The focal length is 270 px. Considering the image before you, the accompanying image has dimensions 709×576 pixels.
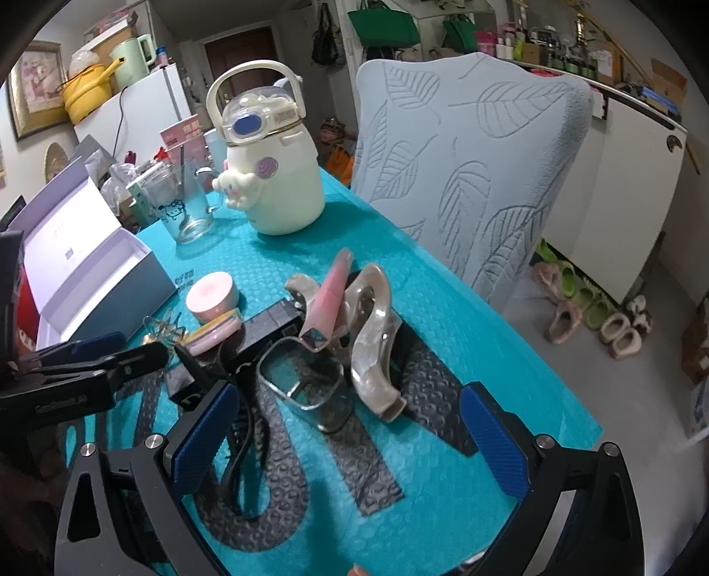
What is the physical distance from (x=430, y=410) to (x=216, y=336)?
0.147 metres

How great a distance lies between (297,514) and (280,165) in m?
0.270

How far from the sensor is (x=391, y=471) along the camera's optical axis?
0.406 feet

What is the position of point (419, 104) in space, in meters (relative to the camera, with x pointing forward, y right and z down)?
(0.336, 0.111, -0.312)

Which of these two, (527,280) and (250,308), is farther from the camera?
(527,280)

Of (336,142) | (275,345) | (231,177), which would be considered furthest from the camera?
(336,142)

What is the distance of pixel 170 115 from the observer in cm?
72.0

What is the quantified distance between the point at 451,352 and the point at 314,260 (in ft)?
0.509

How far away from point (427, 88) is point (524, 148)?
0.729ft

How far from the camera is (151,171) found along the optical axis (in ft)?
1.351

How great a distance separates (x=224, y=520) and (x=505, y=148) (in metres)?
0.404

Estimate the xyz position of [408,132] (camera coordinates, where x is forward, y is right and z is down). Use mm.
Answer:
(367, 95, -271)

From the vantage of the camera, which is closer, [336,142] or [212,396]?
[212,396]

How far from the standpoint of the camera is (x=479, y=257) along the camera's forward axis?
295mm

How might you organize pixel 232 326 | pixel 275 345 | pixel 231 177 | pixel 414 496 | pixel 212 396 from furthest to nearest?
pixel 231 177, pixel 232 326, pixel 275 345, pixel 414 496, pixel 212 396

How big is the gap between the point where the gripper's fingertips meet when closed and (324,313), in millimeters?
36

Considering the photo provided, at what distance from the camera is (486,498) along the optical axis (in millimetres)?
101

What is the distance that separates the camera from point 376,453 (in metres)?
0.133

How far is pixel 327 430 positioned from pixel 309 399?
1.05 inches

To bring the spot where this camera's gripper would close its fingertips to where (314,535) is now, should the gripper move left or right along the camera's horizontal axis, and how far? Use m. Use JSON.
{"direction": "left", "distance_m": 0.019}

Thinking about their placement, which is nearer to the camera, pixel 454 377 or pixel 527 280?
pixel 454 377

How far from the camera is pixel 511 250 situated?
256mm

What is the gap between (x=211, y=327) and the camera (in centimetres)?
18.0

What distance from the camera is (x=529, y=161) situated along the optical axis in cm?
20.2

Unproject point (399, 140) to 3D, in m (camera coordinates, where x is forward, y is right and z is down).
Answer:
(0.389, 0.083, -0.268)

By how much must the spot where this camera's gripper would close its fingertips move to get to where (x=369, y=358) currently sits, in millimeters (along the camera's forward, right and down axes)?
(12, 10, -7)

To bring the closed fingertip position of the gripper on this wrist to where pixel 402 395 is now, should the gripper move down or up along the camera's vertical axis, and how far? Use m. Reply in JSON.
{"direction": "down", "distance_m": 0.019}
